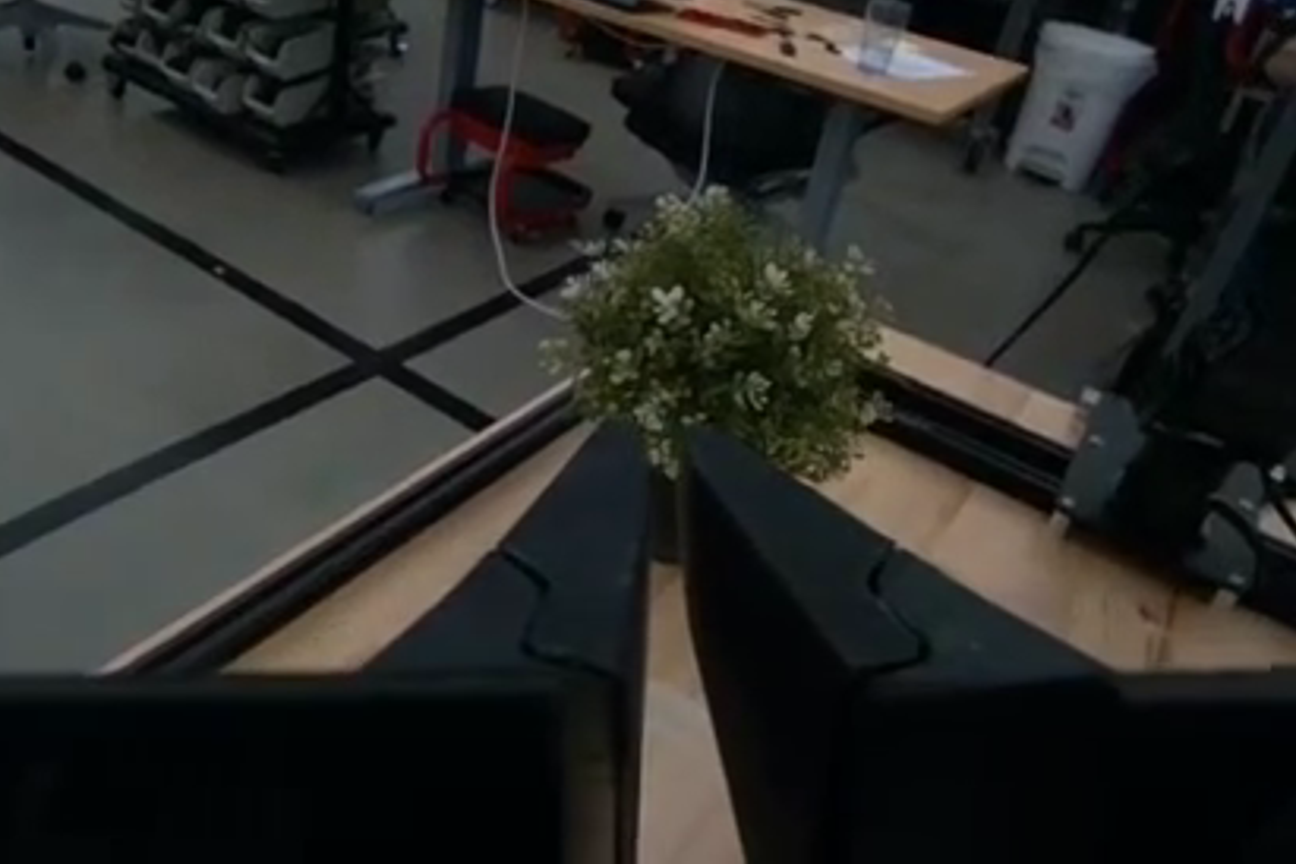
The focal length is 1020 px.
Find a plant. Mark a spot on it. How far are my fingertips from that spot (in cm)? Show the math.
Where the fingertips would meet: at (665, 484), depth: about 11.0 cm
Plant: at (723, 342), depth: about 52.6 cm
Forward = object depth - fingertip depth = 52.6 - 11.0 = 41.6 cm
Right of the fingertips: about 6.8 cm
Down from the fingertips: about 0.0 cm
Straight-line distance = sqrt(forward^2 + right^2 + down^2) = sqrt(41.6^2 + 6.8^2 + 0.0^2) = 42.2 cm
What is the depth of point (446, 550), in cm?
62.6
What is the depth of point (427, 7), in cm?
489.8
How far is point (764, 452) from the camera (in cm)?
52.8
